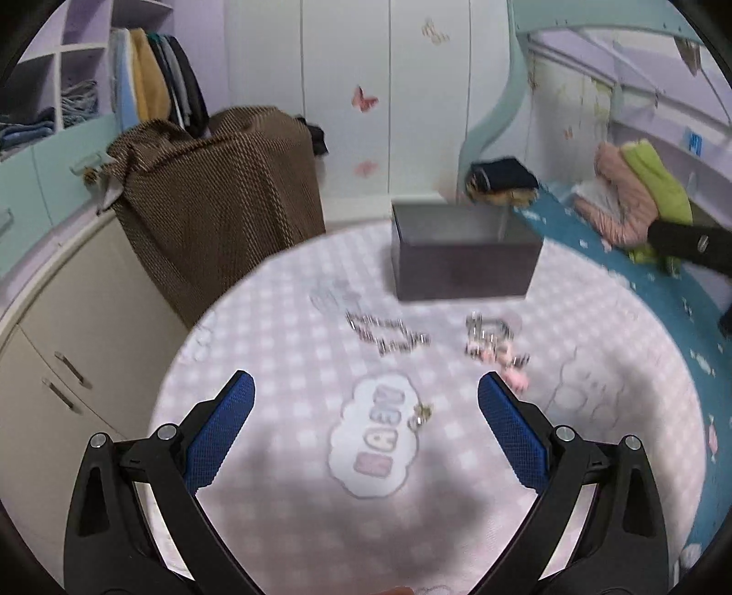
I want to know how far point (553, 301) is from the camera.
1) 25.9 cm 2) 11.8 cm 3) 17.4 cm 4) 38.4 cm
1
